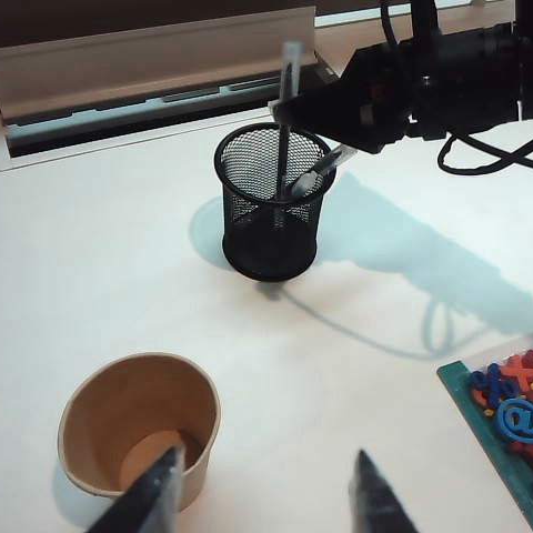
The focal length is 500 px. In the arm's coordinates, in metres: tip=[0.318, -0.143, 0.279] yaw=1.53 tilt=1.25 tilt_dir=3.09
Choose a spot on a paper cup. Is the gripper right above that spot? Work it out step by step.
Paper cup: pixel (138, 433)
Where the gripper would land: below the image
Gap right in the image ≈ -0.092 m
Gap up in the image ≈ 0.101 m
Image right, in the arm's axes = (cos(yaw), sin(yaw)) = (cos(1.53), sin(1.53)) = (0.041, 0.999)
Image up, in the arm's axes = (-sin(yaw), cos(yaw)) = (-0.999, 0.041)
Move = gap right × image right + gap up × image up = -0.092 × (0.041, 0.999) + 0.101 × (-0.999, 0.041) = (-0.105, -0.088) m
Goal = tip + move = (0.318, -0.143) + (-0.105, -0.088) = (0.213, -0.231) m
Distance to move = √((-0.105)² + (-0.088)²) = 0.137 m
Lined up (within 0.02 m)? 0.137 ≥ 0.02, so no
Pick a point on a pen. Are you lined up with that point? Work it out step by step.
Pen: pixel (282, 122)
Where the gripper would land: below the image
Gap right in the image ≈ -0.013 m
Gap up in the image ≈ 0.272 m
Image right, in the arm's axes = (cos(yaw), sin(yaw)) = (cos(1.53), sin(1.53)) = (0.041, 0.999)
Image up, in the arm's axes = (-sin(yaw), cos(yaw)) = (-0.999, 0.041)
Move = gap right × image right + gap up × image up = -0.013 × (0.041, 0.999) + 0.272 × (-0.999, 0.041) = (-0.272, -0.002) m
Goal = tip + move = (0.318, -0.143) + (-0.272, -0.002) = (0.046, -0.145) m
Distance to move = √((-0.272)² + (-0.002)²) = 0.272 m
Lined up (within 0.02 m)? 0.272 ≥ 0.02, so no
